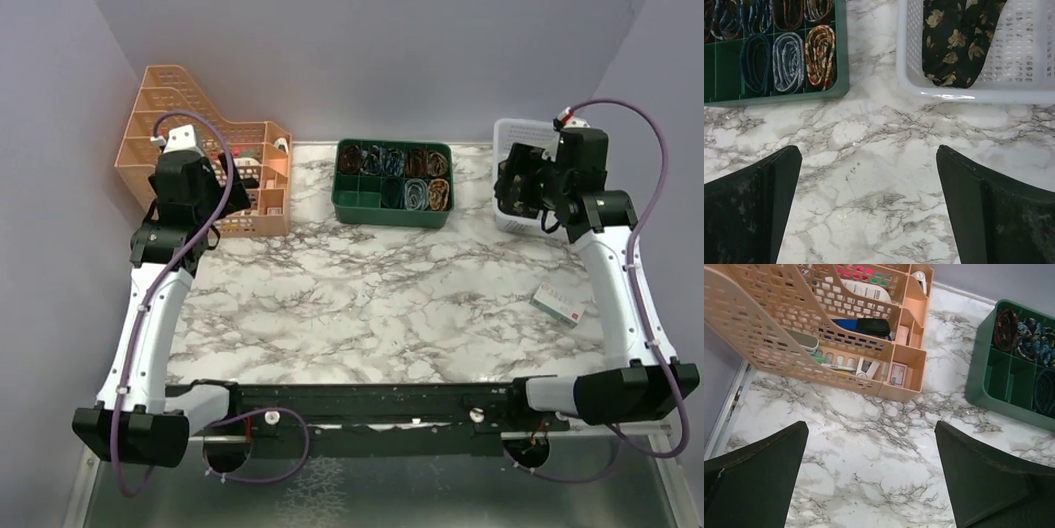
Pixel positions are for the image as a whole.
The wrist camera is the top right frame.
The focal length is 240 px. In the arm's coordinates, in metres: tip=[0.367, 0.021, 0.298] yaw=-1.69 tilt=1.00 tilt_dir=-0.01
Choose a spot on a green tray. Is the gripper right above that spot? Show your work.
Green tray: pixel (771, 97)
Spot straight below the gripper: (901, 150)
Error right in the picture ~ -0.201 m
Error up in the picture ~ 0.087 m
Picture right, in the arm's axes = (cos(yaw), sin(yaw)) = (cos(-1.69), sin(-1.69)) = (-0.119, -0.993)
Picture up, in the arm's axes = (-sin(yaw), cos(yaw)) = (0.993, -0.119)
Move = error right * picture right + error up * picture up = -0.201 * (-0.119, -0.993) + 0.087 * (0.993, -0.119) = (0.110, 0.189) m
New position = tip + move = (0.367, 0.021) + (0.110, 0.189) = (0.477, 0.210) m
Distance to move = sqrt(0.110**2 + 0.189**2) = 0.219 m
Lined up (within 0.02 m)? 0.219 >= 0.02, so no
